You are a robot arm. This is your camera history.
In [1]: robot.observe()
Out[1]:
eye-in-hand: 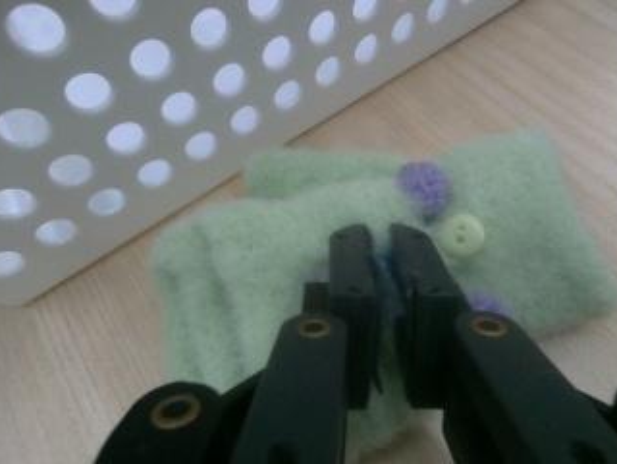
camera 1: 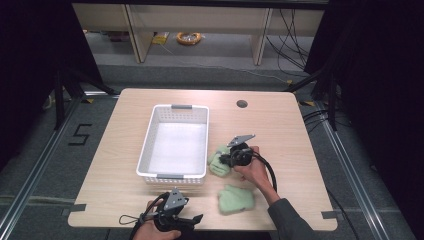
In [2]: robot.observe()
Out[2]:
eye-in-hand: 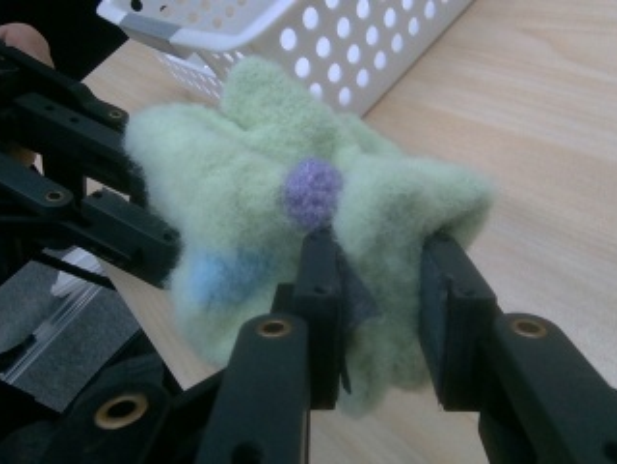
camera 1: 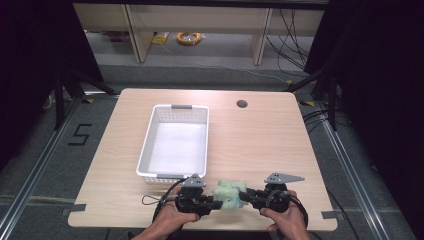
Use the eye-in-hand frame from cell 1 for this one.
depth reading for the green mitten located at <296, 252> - 10 centimetres
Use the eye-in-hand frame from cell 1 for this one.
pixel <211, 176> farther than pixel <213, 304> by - 4 centimetres
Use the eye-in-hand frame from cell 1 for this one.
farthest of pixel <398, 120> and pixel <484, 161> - Pixel <398, 120>
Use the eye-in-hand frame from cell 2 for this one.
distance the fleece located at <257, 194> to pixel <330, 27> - 14 centimetres
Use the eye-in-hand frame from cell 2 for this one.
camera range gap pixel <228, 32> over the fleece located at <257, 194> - 28 centimetres
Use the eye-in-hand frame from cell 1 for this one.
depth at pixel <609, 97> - 14 centimetres
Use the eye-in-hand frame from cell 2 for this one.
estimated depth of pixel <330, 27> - 20 centimetres
